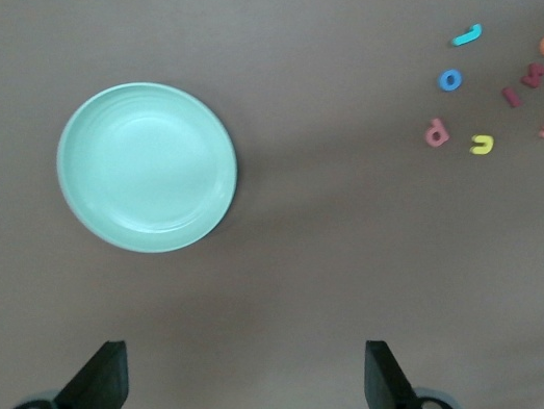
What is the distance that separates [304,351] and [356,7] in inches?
17.76

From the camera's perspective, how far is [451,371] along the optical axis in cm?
60.9

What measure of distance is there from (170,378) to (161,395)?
1.28 inches

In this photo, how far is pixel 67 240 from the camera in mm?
499

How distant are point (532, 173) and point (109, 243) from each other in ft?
1.82

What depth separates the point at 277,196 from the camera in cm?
50.6

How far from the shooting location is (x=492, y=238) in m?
0.55

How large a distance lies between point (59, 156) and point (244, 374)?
37.9 centimetres

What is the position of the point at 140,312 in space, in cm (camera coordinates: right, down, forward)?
(-17.4, 14.3, 53.5)

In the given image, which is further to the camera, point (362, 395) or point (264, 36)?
point (362, 395)

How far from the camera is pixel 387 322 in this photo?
1.881ft

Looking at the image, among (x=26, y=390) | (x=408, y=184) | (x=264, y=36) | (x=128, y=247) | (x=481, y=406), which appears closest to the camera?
(x=264, y=36)

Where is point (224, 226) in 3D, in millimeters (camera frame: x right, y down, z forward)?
(-60, 27, 511)

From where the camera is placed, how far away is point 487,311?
1.915 ft

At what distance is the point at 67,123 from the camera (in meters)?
0.46

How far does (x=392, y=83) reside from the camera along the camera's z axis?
1.568 ft

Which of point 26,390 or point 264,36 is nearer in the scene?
point 264,36

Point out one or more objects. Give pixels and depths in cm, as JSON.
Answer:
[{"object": "green plate", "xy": [147, 168], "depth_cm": 47.8}]
